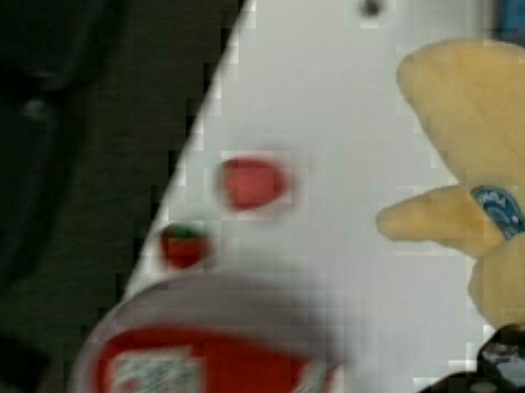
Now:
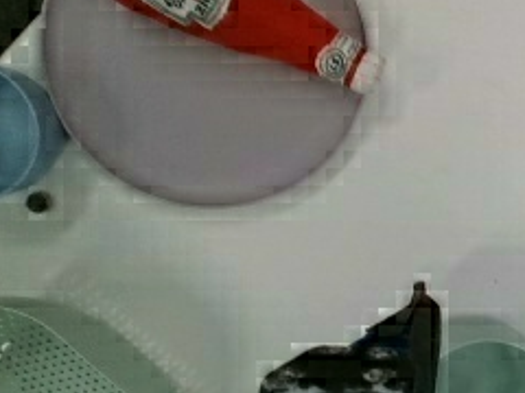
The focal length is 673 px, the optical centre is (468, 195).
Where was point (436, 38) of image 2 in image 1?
out of view
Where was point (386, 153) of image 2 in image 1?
out of view
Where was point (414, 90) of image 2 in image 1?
out of view
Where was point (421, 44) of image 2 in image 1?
out of view
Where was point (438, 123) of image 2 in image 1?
out of view
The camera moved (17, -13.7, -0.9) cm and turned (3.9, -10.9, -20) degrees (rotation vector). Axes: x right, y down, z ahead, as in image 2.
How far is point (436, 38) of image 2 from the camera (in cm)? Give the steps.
Match in image 1: out of view, so can't triangulate
Depth by eye ≈ 54.1 cm
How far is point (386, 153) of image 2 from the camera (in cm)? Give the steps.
Match in image 1: out of view, so can't triangulate
Depth by eye ≈ 54.4 cm
